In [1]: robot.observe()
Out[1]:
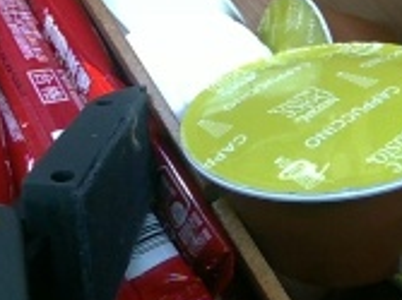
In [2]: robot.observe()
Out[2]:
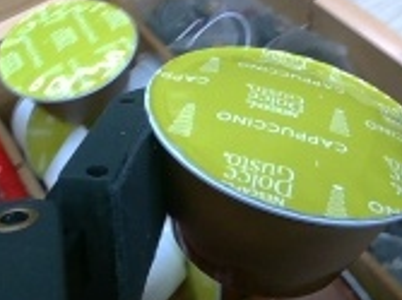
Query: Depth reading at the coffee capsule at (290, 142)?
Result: 86 millimeters
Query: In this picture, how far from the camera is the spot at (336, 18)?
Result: 216 millimeters
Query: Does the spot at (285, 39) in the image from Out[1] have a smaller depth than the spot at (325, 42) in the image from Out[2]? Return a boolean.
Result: true
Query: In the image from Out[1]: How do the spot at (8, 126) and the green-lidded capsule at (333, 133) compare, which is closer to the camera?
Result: the green-lidded capsule at (333, 133)
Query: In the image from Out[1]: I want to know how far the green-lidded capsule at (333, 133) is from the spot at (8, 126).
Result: 69 millimeters
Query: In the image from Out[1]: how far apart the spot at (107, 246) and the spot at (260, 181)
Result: 23 millimeters
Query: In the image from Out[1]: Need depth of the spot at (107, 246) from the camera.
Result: 74 millimeters
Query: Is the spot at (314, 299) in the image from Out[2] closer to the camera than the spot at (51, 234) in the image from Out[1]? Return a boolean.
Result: false
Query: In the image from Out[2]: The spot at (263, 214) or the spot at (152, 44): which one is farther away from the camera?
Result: the spot at (152, 44)
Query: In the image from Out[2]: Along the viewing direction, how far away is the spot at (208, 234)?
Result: 87 millimeters
